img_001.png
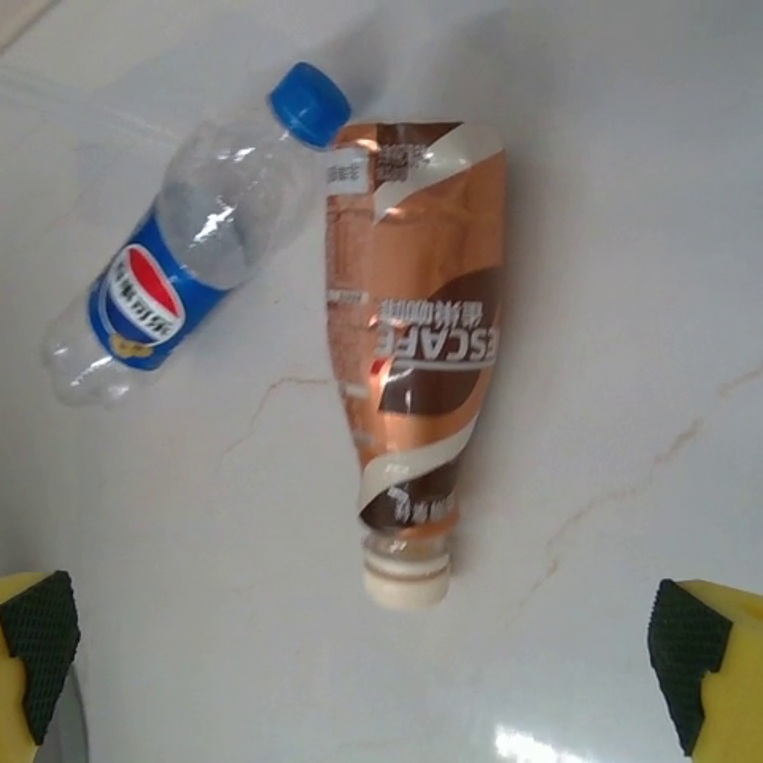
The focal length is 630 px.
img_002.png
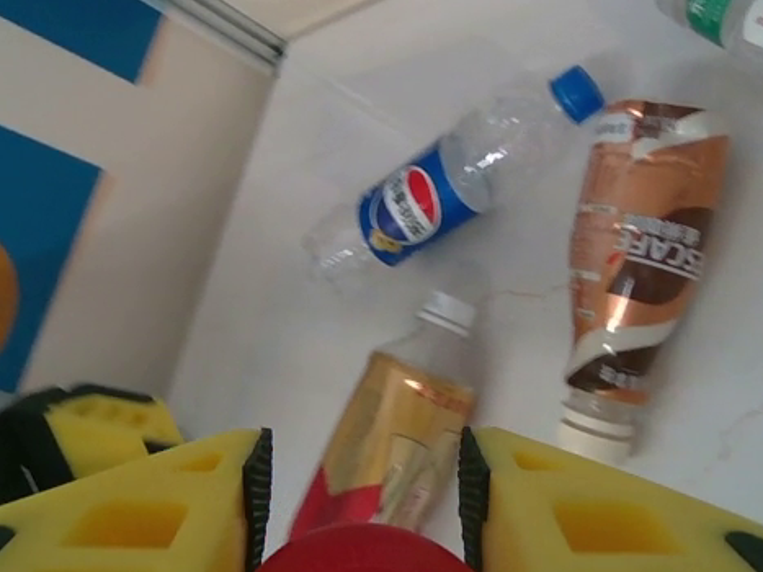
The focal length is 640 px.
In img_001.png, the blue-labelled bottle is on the left.
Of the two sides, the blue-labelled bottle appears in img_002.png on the right.
